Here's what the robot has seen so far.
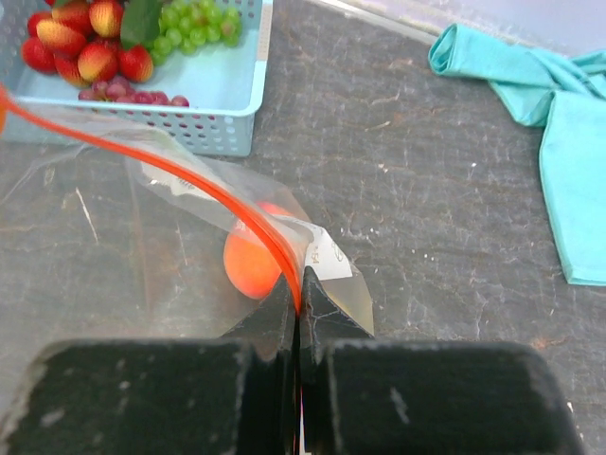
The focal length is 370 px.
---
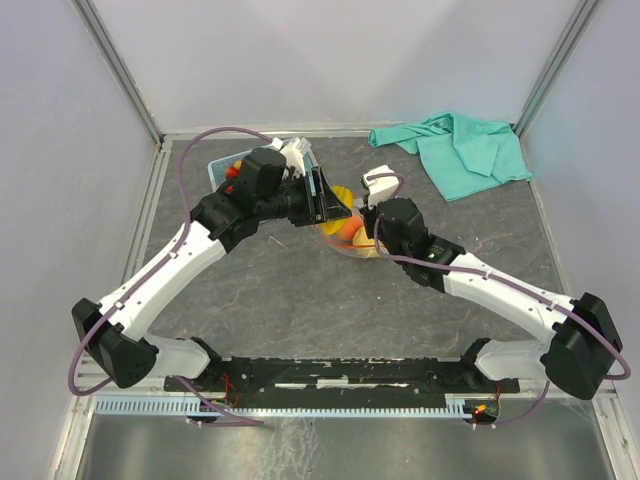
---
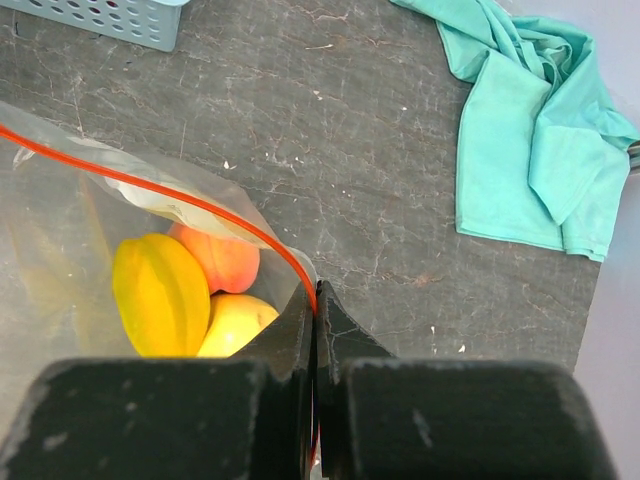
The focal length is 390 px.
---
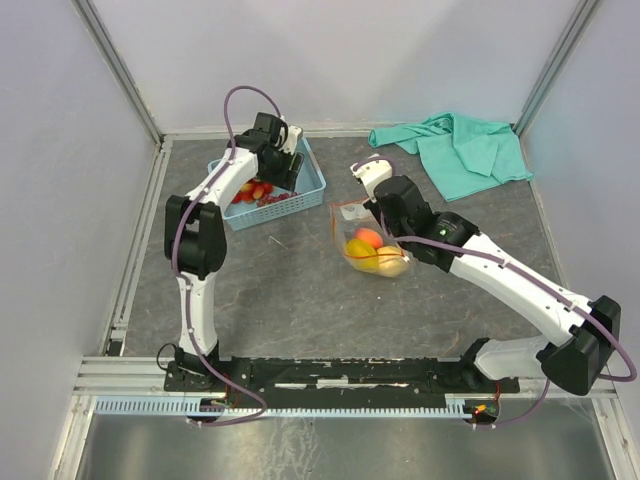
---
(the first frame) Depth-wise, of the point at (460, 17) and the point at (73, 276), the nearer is the point at (73, 276).
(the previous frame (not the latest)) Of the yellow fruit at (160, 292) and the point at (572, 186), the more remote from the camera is the point at (572, 186).
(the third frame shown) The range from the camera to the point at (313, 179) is 0.407m.
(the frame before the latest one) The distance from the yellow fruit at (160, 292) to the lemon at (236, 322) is 0.057m.
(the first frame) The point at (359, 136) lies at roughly 0.425m from the camera.
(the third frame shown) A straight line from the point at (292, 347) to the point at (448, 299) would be 0.402m long.
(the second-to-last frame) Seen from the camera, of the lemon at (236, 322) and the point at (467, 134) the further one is the point at (467, 134).
